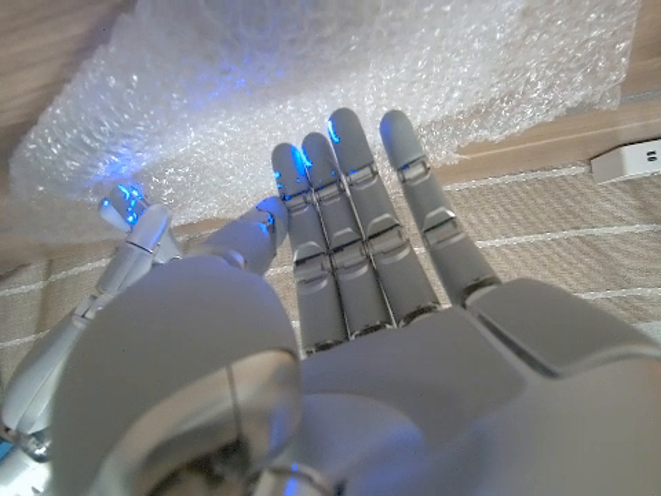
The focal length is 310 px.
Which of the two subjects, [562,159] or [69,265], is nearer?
[562,159]

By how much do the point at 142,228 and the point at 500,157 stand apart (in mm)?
455

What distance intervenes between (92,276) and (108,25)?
72.7 centimetres

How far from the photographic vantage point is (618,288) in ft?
1.780

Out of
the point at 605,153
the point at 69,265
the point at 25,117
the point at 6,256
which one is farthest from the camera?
the point at 69,265

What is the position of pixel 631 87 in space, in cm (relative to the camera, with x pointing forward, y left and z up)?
(27.4, -27.5, 13.4)

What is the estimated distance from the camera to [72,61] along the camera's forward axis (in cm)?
14.9

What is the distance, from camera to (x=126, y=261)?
0.636 ft

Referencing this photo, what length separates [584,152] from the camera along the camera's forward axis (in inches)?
19.21

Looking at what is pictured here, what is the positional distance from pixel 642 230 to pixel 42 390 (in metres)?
0.809

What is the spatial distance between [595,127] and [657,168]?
0.209m

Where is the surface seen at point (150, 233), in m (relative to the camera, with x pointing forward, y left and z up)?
(0.206, 0.117, 0.008)

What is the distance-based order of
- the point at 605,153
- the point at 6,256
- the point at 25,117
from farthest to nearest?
the point at 6,256 > the point at 605,153 > the point at 25,117

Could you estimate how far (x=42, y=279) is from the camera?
2.349ft

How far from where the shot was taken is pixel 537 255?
565mm

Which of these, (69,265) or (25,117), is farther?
(69,265)

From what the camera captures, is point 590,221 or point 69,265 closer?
point 590,221

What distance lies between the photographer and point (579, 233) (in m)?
0.554

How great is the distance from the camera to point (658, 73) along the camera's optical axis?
0.254 m

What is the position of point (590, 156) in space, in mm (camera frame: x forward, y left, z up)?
(524, -455, 147)

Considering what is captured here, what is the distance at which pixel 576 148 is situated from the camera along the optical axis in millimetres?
453

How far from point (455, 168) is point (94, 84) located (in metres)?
0.441

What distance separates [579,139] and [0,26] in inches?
21.71
